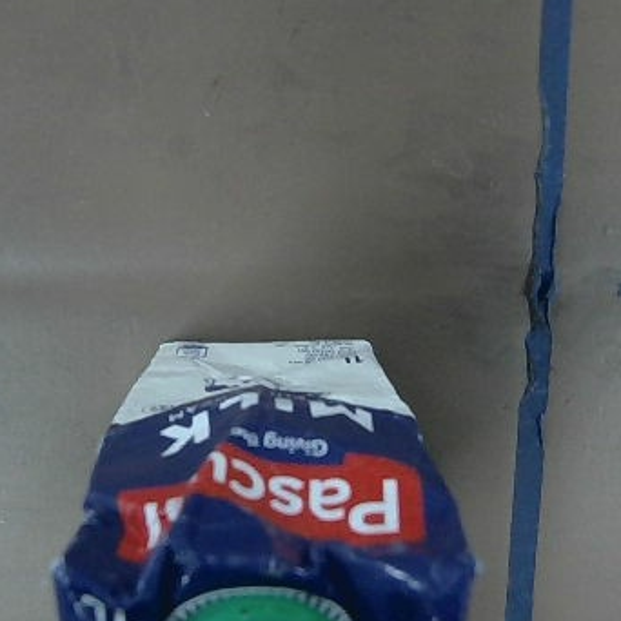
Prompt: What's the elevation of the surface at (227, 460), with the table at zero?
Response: 15.6 cm

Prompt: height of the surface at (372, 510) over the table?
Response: 16.3 cm

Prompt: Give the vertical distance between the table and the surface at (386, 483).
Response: 15.7 cm

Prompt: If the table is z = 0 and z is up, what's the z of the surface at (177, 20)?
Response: 0.0 cm

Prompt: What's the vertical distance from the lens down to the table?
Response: 29.1 cm

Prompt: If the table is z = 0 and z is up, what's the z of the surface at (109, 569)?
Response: 17.6 cm

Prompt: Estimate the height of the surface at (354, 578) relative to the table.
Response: 17.7 cm

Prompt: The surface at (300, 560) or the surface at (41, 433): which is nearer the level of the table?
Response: the surface at (41, 433)

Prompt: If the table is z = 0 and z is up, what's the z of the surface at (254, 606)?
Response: 18.1 cm

